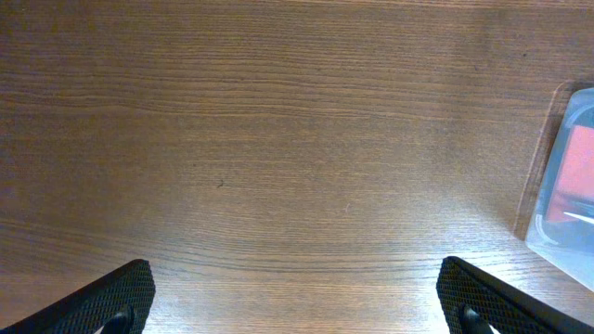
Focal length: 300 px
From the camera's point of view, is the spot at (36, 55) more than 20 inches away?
Nope
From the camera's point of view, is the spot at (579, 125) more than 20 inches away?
Nope
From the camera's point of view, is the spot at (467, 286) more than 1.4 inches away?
Yep
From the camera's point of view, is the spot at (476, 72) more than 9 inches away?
Yep
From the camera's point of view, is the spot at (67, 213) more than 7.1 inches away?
Yep
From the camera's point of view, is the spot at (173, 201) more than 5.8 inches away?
Yep
